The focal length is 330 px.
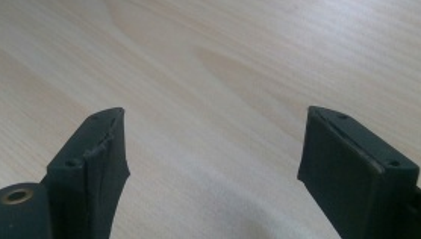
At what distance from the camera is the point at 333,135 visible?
8.7 cm

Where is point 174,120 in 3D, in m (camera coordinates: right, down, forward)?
(-0.018, 0.000, 0.162)

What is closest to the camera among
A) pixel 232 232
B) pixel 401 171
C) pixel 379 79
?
pixel 401 171

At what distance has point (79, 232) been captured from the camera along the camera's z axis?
0.232ft

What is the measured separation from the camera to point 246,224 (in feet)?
0.463

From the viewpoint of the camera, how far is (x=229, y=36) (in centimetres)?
19.1

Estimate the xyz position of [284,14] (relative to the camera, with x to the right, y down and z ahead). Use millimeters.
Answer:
(45, -64, 202)

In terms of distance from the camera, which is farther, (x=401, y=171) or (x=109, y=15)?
(x=109, y=15)

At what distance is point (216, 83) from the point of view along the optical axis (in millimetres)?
174

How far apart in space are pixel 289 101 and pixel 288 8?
0.227ft

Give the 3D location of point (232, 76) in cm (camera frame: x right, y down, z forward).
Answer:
(1.1, -2.3, 17.7)

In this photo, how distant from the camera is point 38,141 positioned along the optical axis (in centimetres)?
15.1

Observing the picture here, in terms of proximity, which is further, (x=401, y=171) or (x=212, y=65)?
(x=212, y=65)

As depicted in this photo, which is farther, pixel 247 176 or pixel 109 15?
pixel 109 15

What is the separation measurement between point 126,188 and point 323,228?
0.279 feet

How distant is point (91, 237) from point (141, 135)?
0.287 feet

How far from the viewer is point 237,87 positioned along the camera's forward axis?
174mm

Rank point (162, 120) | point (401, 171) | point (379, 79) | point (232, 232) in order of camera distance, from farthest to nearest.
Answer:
point (379, 79), point (162, 120), point (232, 232), point (401, 171)

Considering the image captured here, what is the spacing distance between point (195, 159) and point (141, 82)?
5.2cm

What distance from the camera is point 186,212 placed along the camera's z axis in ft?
0.464

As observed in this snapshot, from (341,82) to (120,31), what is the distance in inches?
4.99

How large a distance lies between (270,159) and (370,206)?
81 millimetres

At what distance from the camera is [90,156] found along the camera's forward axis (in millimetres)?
71
